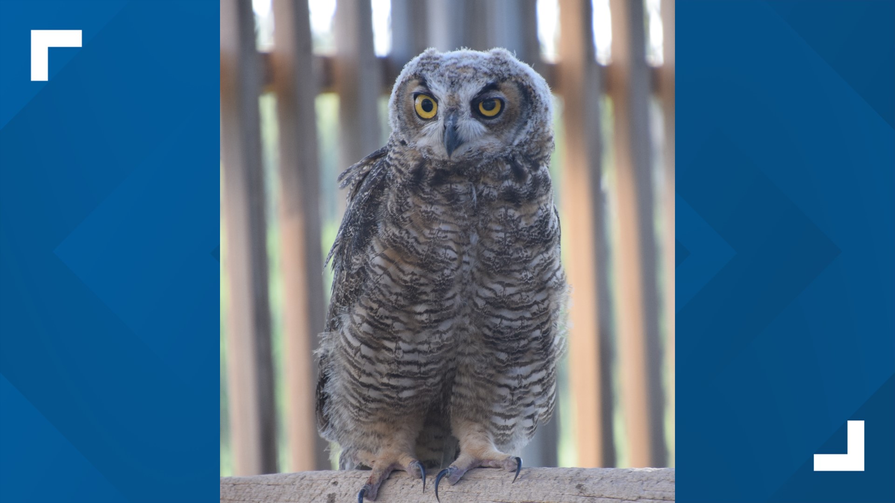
Any idea how wide the owl is? No need to be exact.
Answer: That'd be about 230 millimetres.
length the owl please
No need to be exact.
Answer: Around 425 millimetres, longest side.
